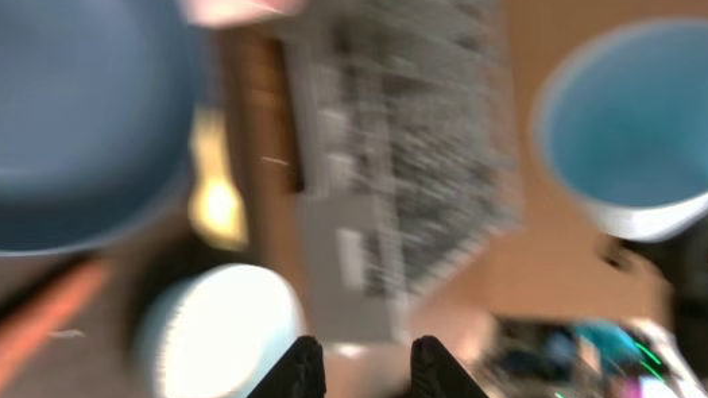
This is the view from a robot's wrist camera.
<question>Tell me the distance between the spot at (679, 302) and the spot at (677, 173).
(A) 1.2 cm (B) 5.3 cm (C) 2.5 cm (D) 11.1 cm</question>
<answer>(D)</answer>
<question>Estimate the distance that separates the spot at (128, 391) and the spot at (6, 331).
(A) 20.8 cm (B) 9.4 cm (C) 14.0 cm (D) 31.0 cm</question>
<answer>(B)</answer>
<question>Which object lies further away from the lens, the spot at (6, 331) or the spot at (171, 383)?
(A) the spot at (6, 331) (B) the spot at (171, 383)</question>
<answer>(B)</answer>
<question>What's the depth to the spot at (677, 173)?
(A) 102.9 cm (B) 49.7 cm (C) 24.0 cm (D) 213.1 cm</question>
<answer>(C)</answer>
